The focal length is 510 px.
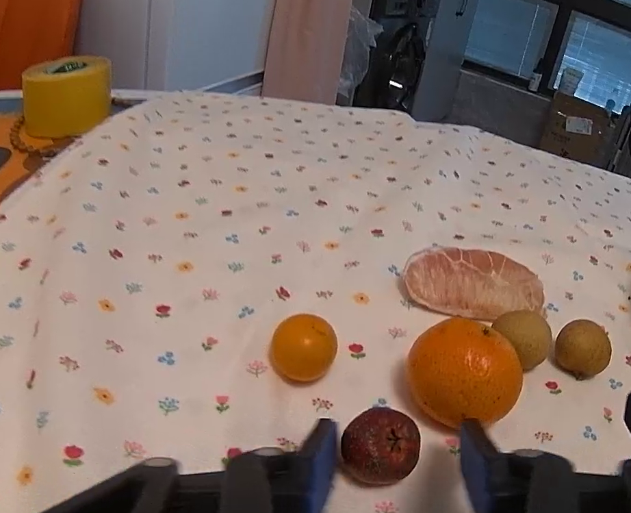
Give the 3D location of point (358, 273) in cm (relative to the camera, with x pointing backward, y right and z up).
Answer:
(-25.0, 2.1, -0.8)

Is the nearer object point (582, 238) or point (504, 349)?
point (504, 349)

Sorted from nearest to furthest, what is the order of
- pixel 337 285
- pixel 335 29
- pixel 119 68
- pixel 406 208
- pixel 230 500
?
pixel 230 500 → pixel 337 285 → pixel 406 208 → pixel 119 68 → pixel 335 29

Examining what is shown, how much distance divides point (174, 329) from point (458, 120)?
2778 mm

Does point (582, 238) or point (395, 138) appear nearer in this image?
point (582, 238)

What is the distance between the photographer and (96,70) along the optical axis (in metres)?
0.371

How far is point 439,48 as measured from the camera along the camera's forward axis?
2147mm

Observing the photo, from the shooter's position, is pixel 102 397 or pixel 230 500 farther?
pixel 102 397

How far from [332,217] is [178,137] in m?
0.154

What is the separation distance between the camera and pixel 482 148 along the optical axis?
445 millimetres

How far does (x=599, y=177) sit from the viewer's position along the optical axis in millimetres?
448

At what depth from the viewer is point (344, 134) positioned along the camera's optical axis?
42.0cm

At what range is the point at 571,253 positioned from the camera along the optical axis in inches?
11.55

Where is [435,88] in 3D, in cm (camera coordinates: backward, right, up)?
(-233.6, 55.6, 82.8)

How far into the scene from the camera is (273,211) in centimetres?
29.2

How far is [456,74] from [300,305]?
8.680 feet

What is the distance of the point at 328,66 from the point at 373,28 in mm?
278

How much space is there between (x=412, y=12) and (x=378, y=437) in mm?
1834

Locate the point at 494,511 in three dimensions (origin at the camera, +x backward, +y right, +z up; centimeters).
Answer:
(-9.1, 3.6, -5.3)

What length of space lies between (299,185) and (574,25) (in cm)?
265.0

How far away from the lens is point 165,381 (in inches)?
7.26

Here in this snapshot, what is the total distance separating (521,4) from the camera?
2359mm

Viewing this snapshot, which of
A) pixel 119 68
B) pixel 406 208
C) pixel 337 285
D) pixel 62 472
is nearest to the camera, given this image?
pixel 62 472
